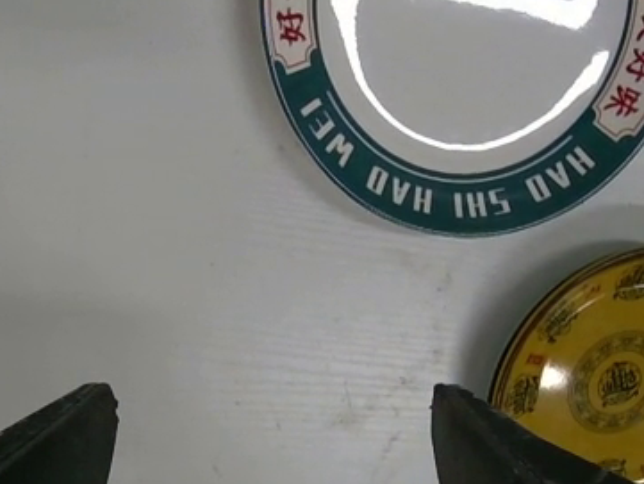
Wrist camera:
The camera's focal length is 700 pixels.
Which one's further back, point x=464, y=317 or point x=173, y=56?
point x=464, y=317
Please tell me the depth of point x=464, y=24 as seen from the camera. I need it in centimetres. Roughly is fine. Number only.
29
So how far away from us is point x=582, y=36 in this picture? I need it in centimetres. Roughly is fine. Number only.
30
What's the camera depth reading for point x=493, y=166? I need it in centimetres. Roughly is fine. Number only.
30
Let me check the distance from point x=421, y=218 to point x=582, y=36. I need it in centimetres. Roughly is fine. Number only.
10
